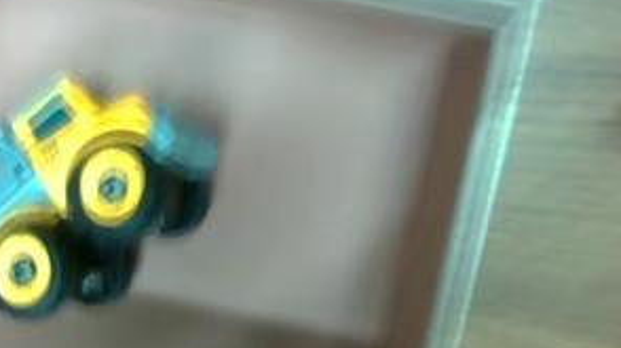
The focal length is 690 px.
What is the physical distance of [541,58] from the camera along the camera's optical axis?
0.934 feet

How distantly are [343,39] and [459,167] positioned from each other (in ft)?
0.315

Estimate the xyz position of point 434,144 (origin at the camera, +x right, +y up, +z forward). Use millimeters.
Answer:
(47, 12, 277)

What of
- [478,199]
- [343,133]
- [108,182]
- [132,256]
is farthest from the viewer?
[343,133]

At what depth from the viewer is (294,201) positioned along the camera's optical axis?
0.287m

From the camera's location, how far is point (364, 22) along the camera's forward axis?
0.279m

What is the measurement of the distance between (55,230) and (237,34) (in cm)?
11.0

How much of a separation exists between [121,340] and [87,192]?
9.4 centimetres

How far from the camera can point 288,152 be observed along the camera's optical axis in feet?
0.934

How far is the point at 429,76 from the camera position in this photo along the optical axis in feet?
0.931

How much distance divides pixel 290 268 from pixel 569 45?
0.464ft

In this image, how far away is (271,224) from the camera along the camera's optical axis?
28.7 cm

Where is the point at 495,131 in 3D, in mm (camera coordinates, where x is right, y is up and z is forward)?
(49, 12, 196)

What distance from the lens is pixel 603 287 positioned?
29.2 centimetres

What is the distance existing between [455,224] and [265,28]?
0.124m

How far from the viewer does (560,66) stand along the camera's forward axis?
0.935ft

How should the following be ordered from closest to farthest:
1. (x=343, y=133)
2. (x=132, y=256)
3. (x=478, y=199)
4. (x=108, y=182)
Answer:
(x=478, y=199)
(x=108, y=182)
(x=132, y=256)
(x=343, y=133)

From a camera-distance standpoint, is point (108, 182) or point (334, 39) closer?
point (108, 182)

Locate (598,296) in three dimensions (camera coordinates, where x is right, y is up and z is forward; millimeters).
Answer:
(114, -49, 293)

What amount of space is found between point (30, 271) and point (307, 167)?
118 mm

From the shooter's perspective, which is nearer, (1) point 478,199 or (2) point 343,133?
(1) point 478,199

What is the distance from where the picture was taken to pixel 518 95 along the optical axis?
286 mm
